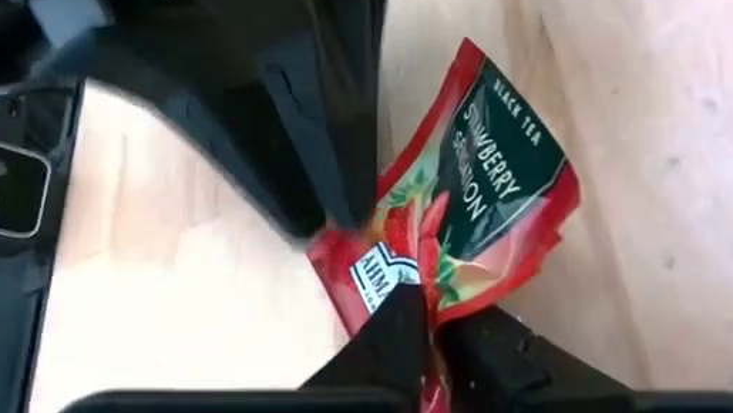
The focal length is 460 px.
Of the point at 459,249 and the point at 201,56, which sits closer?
the point at 459,249

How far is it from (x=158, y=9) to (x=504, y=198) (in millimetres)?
99

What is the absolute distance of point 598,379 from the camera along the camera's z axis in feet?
0.198

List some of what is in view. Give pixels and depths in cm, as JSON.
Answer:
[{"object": "white logo", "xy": [390, 278], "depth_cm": 10.8}]

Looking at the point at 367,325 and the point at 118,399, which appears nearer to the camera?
the point at 118,399

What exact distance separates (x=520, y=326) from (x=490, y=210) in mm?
25

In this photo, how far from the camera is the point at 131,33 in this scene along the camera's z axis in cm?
12.3

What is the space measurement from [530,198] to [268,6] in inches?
2.83

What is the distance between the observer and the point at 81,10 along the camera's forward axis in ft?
0.403

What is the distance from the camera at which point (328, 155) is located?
11.0 centimetres

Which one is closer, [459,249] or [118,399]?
[118,399]

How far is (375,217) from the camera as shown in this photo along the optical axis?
11.9 centimetres

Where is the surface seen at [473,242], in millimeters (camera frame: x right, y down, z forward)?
(22, 7, 94)

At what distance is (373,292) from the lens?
0.361 feet

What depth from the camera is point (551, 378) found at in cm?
6.2

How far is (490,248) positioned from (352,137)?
0.042m

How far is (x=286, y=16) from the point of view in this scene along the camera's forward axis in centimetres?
10.5

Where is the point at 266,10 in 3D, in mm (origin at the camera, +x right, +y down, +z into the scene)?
(-23, -45, 108)
